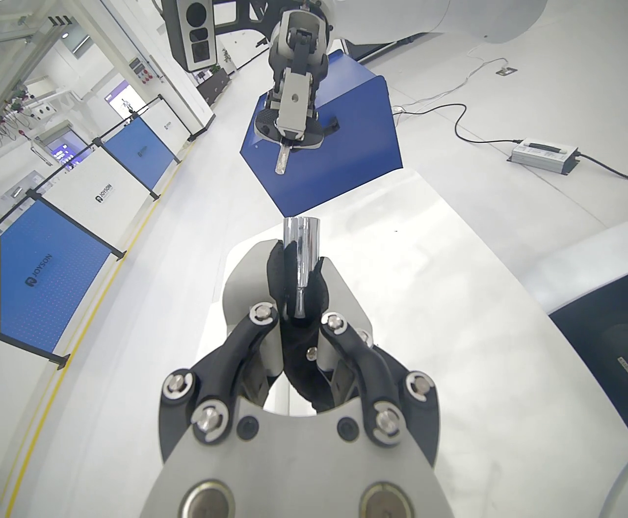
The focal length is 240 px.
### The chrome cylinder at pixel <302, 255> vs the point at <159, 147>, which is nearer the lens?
The chrome cylinder at pixel <302, 255>, it seems.

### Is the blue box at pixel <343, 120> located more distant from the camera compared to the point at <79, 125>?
nope

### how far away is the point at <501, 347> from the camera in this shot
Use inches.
I'd estimate 11.8 in.

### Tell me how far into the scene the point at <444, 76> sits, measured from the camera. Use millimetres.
I'd say 2106 mm.

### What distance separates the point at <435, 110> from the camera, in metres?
1.838 m from the camera.

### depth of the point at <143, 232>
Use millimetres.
Depth: 3345 mm.

